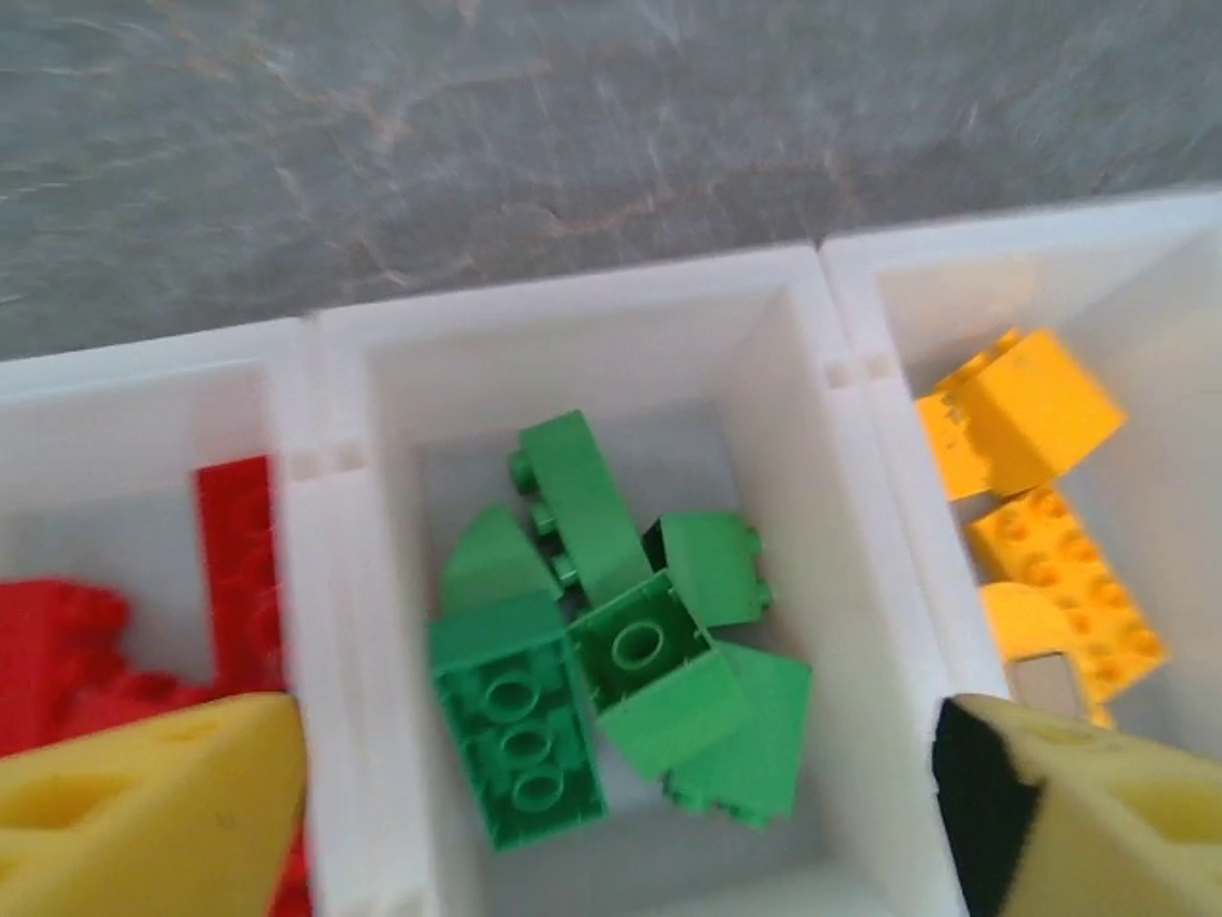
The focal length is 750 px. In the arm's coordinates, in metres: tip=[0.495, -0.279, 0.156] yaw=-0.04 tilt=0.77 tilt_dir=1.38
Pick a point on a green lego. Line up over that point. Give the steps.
Green lego: pixel (503, 658)
Going straight down, the gripper lands at: (561, 719)
Gap right in the picture ≈ -0.015 m
Gap up in the picture ≈ 0.014 m
Picture right, in the arm's axes = (cos(yaw), sin(yaw)) = (cos(-0.04), sin(-0.04)) = (0.999, -0.040)
Picture up, in the arm's axes = (-sin(yaw), cos(yaw)) = (0.040, 0.999)
Move = gap right × picture right + gap up × picture up = -0.015 × (0.999, -0.040) + 0.014 × (0.040, 0.999) = (-0.014, 0.015) m
Target = tip + move = (0.495, -0.279) + (-0.014, 0.015) = (0.481, -0.264) m
Distance to move = √((-0.014)² + 0.015²) = 0.021 m
Lined up before moving (within 0.02 m)? 0.021 ≥ 0.02, so no
